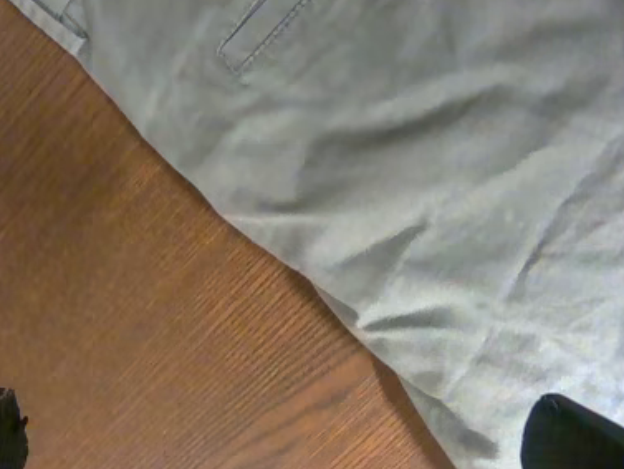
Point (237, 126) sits 0.22 m from the camera.
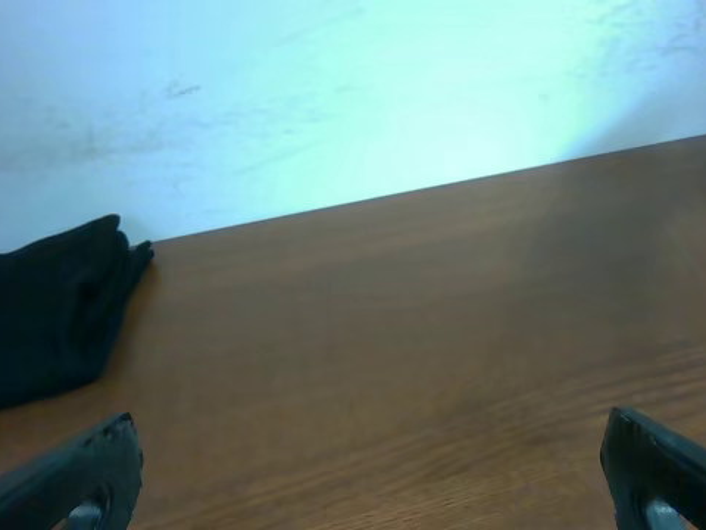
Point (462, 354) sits 0.37 m from the camera.
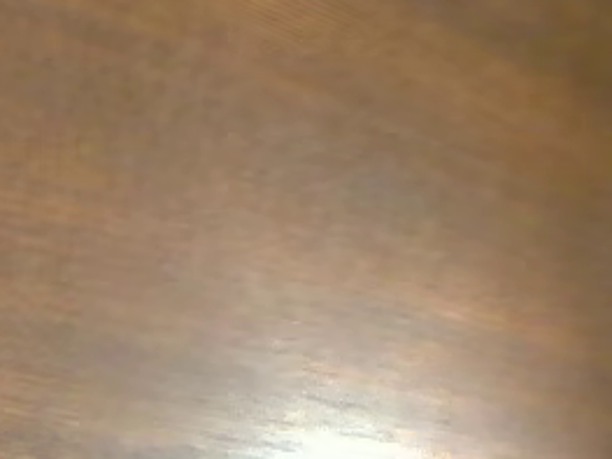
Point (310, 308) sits 0.31 m from the camera.
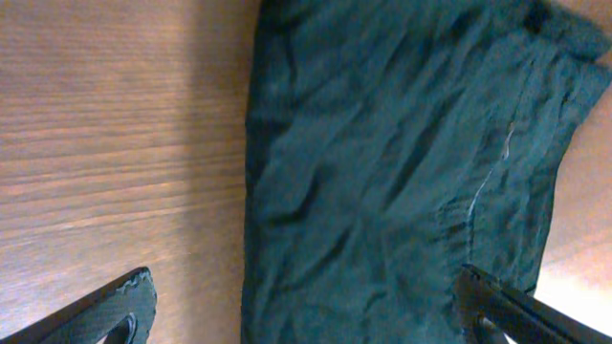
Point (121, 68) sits 0.14 m from the camera.
